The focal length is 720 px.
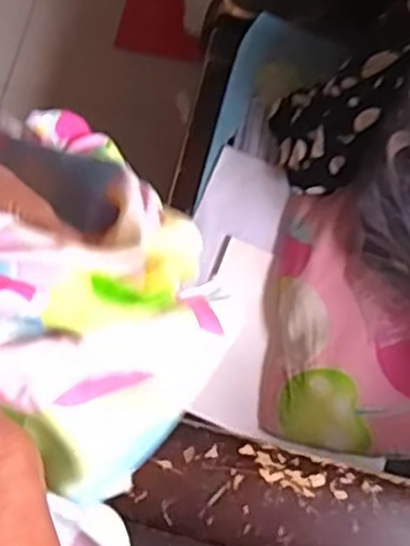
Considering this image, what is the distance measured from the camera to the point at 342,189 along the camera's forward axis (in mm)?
928

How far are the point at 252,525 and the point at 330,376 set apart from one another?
258mm

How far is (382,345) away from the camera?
0.88 metres

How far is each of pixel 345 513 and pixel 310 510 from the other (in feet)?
0.10

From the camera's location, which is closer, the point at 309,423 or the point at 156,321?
the point at 156,321

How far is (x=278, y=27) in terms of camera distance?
0.94 meters

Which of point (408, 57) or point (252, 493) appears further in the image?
point (408, 57)

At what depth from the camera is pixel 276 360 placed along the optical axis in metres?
0.91

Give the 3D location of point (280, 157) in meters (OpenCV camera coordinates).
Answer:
(0.099, -0.154, 0.943)

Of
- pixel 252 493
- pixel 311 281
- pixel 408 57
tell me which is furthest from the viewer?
pixel 311 281

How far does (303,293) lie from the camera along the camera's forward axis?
0.90 m

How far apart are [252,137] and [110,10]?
52.8cm

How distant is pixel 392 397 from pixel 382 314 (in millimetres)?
94

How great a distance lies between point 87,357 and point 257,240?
58.7 centimetres

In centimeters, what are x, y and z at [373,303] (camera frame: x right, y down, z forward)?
(20.0, 3.1, 89.7)

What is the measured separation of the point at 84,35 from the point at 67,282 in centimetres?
107.6

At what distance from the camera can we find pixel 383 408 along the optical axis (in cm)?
89.6

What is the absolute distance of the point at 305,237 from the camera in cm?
92.5

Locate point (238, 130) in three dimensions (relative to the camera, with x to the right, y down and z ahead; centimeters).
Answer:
(4.6, -19.4, 95.9)

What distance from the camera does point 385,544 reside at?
682mm

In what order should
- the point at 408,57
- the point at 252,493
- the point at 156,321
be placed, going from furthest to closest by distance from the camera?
the point at 408,57 → the point at 252,493 → the point at 156,321

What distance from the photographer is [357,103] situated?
0.85 meters
